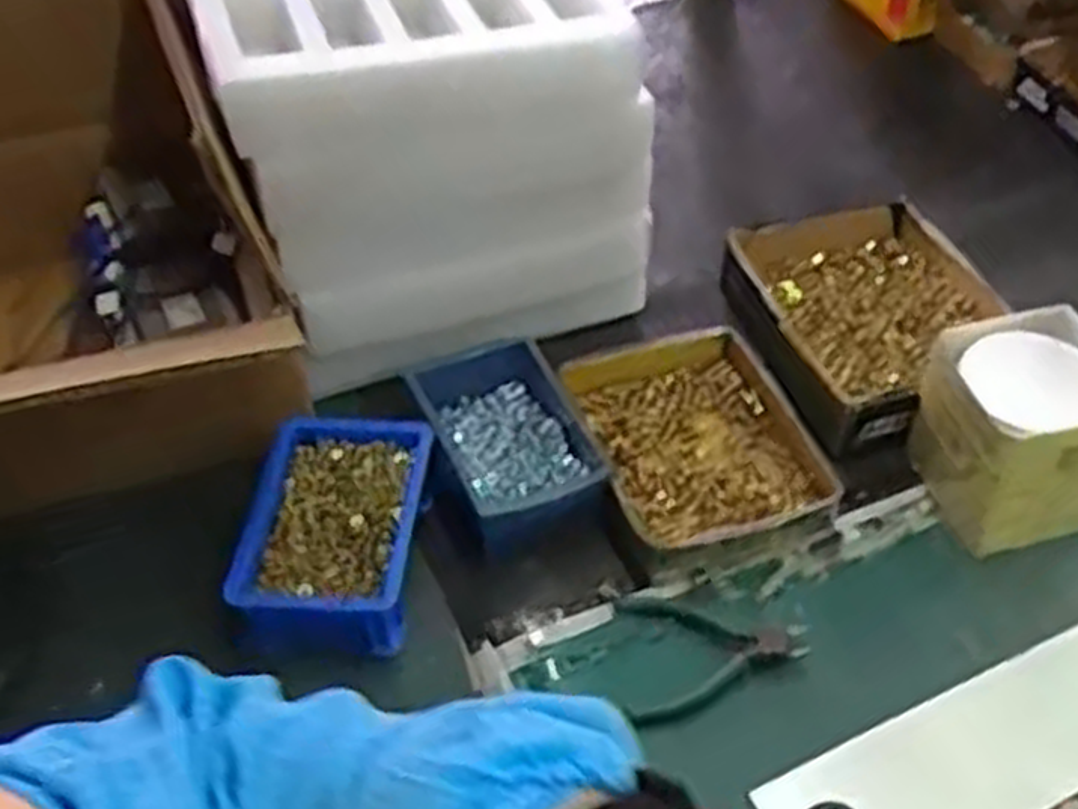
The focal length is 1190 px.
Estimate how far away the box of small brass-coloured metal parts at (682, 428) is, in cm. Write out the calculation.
Edges: (658, 340), (749, 538)
Physical size across the line of sight ≈ 14.9 cm
Size in the image = √((749 - 658)² + (538 - 340)²) = 218 px
Depth = focal length · physical size / size in the image = 1190 · 14.9 / 218 = 81.3 cm
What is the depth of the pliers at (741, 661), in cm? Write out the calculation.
Edges: (613, 604), (807, 652)
Physical size across the line of sight ≈ 11.8 cm
Size in the image = √((807 - 613)² + (652 - 604)²) = 200 px
Depth = focal length · physical size / size in the image = 1190 · 11.8 / 200 = 70.2 cm
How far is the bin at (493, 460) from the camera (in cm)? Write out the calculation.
Edges: (421, 367), (523, 547)
Physical size across the line of sight ≈ 13.6 cm
Size in the image = √((523 - 421)² + (547 - 367)²) = 207 px
Depth = focal length · physical size / size in the image = 1190 · 13.6 / 207 = 78.2 cm
